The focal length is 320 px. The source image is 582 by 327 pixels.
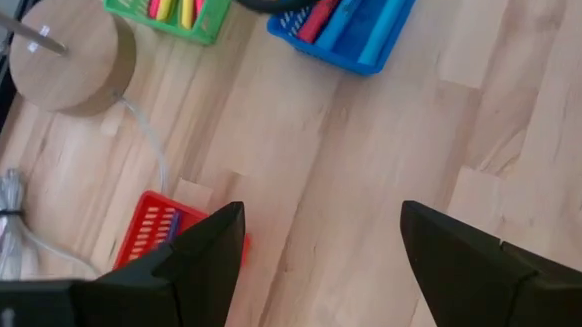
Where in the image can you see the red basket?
(155,230)

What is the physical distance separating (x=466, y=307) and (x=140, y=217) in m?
0.294

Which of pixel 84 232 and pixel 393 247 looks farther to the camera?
pixel 84 232

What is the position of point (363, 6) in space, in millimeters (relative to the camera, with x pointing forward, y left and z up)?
(340, -77, 166)

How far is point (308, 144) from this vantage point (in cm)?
34.0

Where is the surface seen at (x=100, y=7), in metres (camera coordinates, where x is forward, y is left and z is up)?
(0.365, 0.215, 0.176)

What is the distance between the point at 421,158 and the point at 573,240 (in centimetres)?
15.2

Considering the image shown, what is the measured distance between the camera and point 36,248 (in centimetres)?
38.2

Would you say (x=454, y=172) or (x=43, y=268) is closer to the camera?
(x=454, y=172)

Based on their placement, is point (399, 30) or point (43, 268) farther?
point (43, 268)

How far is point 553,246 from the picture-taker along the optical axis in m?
0.291

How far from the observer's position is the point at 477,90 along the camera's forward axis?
0.316 meters

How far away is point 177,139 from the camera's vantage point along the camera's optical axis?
36.6 cm

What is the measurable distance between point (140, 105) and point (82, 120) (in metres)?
0.078

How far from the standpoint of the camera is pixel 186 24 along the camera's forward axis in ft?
1.188

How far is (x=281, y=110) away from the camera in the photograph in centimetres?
34.8

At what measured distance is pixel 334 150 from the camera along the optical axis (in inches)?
13.17

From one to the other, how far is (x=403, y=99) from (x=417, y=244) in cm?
26.1
